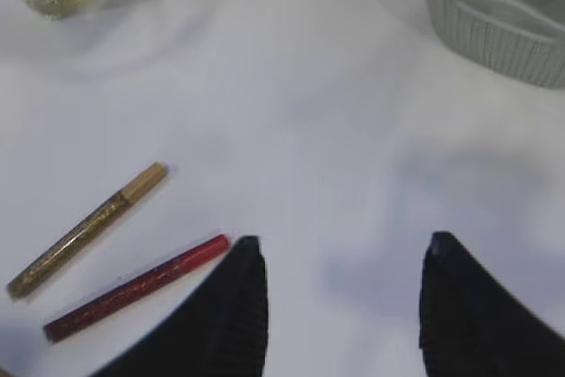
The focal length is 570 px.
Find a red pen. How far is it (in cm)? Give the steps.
Pixel: (170, 271)
Endpoints: (47, 337), (228, 240)
Apparent span = sqrt((228 - 47)^2 + (337 - 240)^2) = 205 px
Real span ≈ 13.3 cm
Distance from the camera = focal length * real span / apparent span = 570 * 13.3 / 205 = 37.0 cm
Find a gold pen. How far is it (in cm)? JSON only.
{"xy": [71, 244], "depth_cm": 40.8}
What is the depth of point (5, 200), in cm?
43.8
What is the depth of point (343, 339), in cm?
36.8
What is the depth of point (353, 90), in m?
0.45
